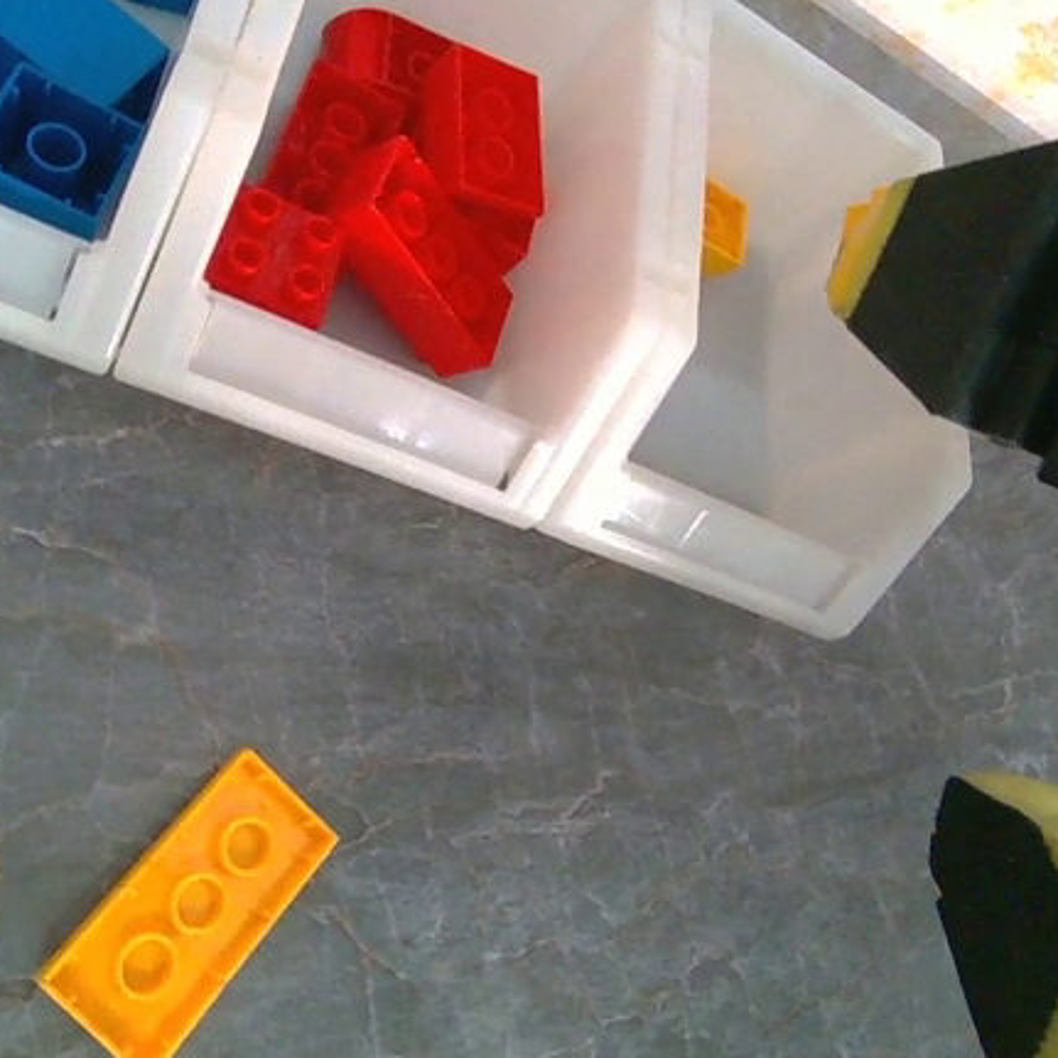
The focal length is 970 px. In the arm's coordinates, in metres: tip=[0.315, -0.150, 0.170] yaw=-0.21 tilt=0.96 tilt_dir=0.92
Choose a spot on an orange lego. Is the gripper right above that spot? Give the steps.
Orange lego: pixel (141, 973)
Going straight down, the gripper lands at: (109, 852)
Gap right in the image ~ 0.007 m
Gap up in the image ~ -0.025 m
Image right, in the arm's axes = (cos(yaw), sin(yaw)) = (cos(-0.21), sin(-0.21)) = (0.978, -0.208)
Image up, in the arm's axes = (-sin(yaw), cos(yaw)) = (0.208, 0.978)
Move = gap right * image right + gap up * image up = 0.007 * (0.978, -0.208) + (-0.025) * (0.208, 0.978) = (0.002, -0.026) m
New position = tip + move = (0.315, -0.150) + (0.002, -0.026) = (0.317, -0.176) m
Length of the move = sqrt(0.002**2 + (-0.026)**2) = 0.026 m
Lined up (within 0.02 m)? 0.026 >= 0.02, so no
